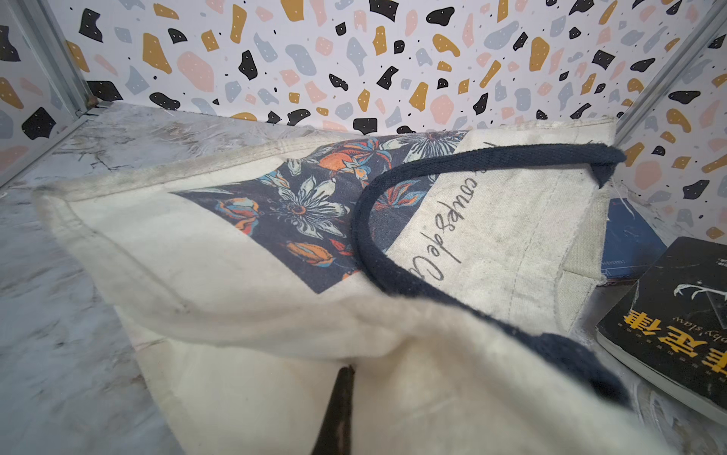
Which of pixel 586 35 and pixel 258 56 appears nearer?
pixel 258 56

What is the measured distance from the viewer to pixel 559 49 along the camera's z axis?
0.52 meters

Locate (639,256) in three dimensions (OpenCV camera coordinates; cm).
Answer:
(40.8, 2.5, 37.1)

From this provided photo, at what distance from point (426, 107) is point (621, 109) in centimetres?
51.7

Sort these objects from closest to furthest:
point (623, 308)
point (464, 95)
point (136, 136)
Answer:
point (623, 308)
point (136, 136)
point (464, 95)

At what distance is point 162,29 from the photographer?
41.1 centimetres

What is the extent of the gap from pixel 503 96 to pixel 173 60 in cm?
65.7

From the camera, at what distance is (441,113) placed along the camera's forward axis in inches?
22.68

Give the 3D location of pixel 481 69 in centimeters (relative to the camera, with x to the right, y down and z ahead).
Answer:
(25.2, -32.4, 52.8)

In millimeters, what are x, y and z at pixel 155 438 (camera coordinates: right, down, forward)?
(-138, 127, 172)

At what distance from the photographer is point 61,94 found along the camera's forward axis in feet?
1.37

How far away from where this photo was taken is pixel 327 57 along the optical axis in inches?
18.59

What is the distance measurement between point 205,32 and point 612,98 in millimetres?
887

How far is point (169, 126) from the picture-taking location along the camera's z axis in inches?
16.53

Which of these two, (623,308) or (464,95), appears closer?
(623,308)

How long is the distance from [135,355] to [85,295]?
0.08m

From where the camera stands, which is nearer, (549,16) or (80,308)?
(80,308)

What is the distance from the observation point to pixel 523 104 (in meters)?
0.59

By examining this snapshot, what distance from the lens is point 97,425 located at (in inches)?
6.73

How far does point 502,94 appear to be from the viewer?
56.8 centimetres

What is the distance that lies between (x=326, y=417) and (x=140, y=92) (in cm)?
62.4

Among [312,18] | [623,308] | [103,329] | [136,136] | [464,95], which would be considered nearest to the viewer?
[103,329]

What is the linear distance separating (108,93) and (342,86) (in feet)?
1.38
